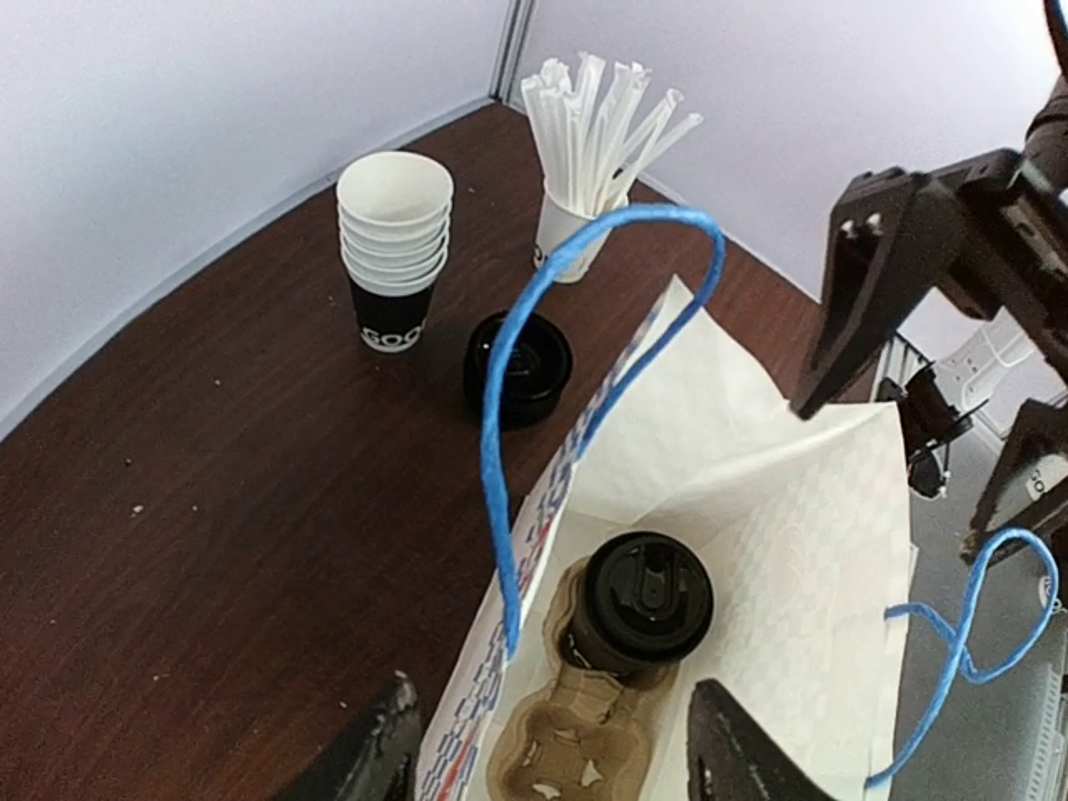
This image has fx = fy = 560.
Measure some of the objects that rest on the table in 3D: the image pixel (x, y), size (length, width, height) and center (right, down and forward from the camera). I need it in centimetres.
- stacked paper cup: [394, 207]; [8.6, 8.4, 17.4]; [-12.2, -11.6, 46.7] cm

